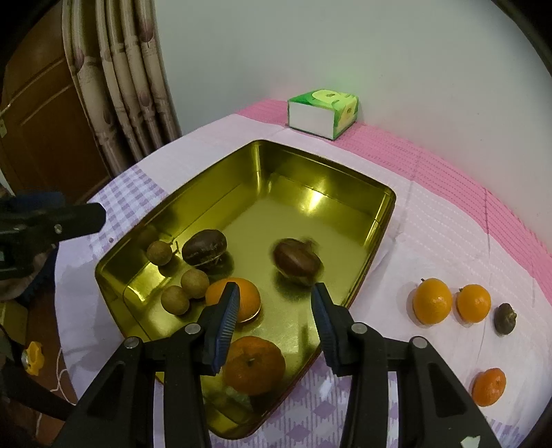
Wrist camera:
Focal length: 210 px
[request] Work out whether the cloth @ (x=432, y=237) or the dark brown fruit @ (x=294, y=257) is the more distant one.
[reply] The cloth.
